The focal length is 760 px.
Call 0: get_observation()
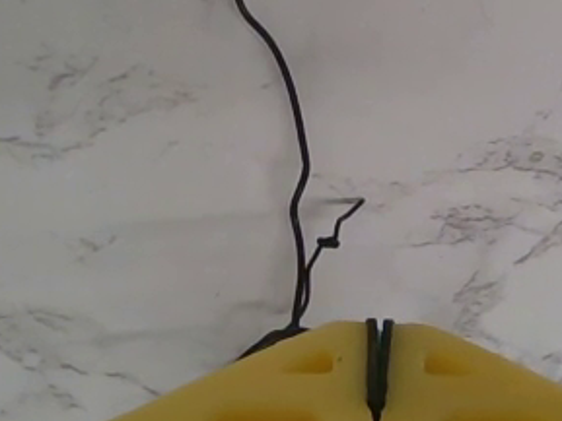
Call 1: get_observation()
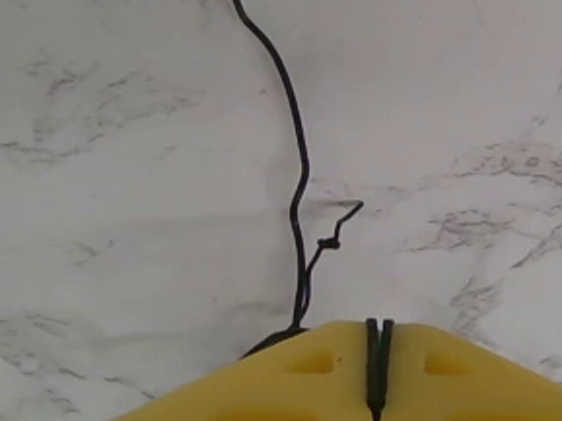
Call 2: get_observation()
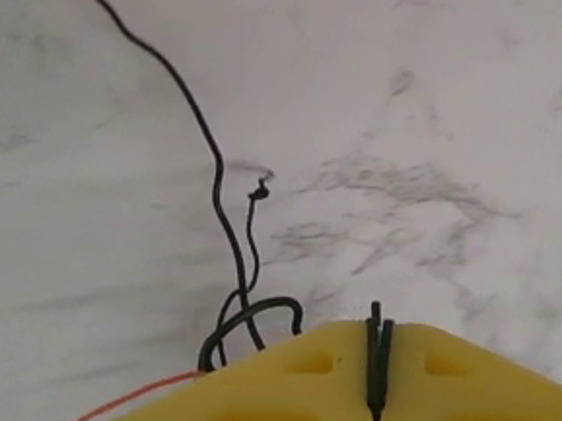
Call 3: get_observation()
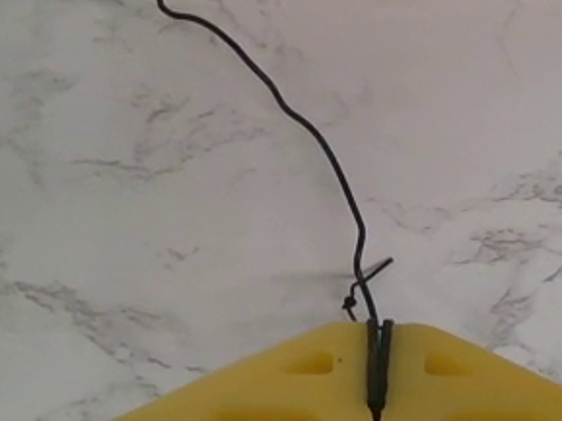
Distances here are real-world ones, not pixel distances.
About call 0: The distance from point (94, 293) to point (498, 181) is 15 cm.
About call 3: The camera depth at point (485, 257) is 32 cm.
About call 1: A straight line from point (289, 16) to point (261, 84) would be 3 cm long.
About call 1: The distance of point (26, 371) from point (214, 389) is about 22 cm.
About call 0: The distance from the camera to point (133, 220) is 28 cm.
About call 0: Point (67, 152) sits 28 cm from the camera.
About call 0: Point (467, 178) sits 28 cm from the camera.
